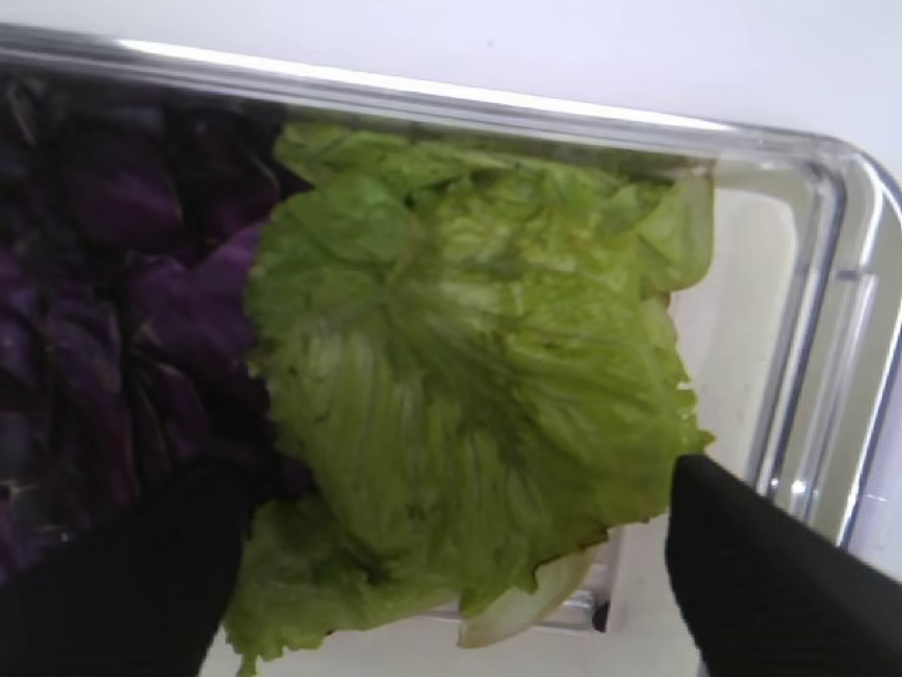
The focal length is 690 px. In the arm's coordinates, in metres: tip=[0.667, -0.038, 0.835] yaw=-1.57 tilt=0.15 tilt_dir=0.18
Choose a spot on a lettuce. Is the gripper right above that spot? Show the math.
Lettuce: at (468, 363)
Going straight down, the gripper lands at: (456, 440)
Error right in the picture ≈ 0.002 m
Error up in the picture ≈ 0.018 m
Picture right, in the arm's axes = (cos(yaw), sin(yaw)) = (cos(-1.57), sin(-1.57)) = (0.001, -1.000)
Picture up, in the arm's axes = (-sin(yaw), cos(yaw)) = (1.000, 0.001)
Move = error right · picture right + error up · picture up = 0.002 · (0.001, -1.000) + 0.018 · (1.000, 0.001) = (0.018, -0.002) m
New position = tip + move = (0.667, -0.038) + (0.018, -0.002) = (0.685, -0.040) m
Length of the move = √(0.018² + (-0.002)²) = 0.018 m
Lined up (within 0.02 m)? 0.018 < 0.02, so yes
